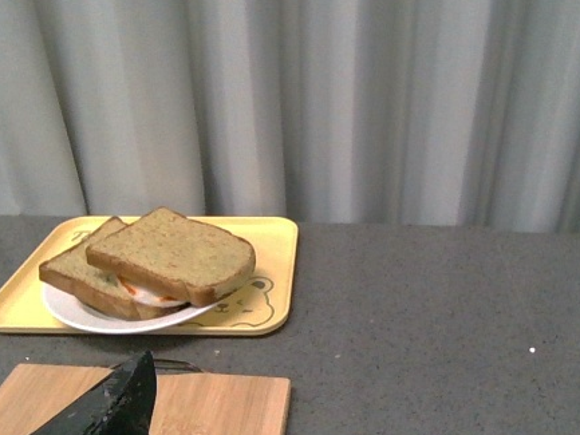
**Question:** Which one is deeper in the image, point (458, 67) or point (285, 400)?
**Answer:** point (458, 67)

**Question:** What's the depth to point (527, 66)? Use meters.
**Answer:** 0.64 m

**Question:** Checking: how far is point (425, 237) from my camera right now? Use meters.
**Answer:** 0.69 m

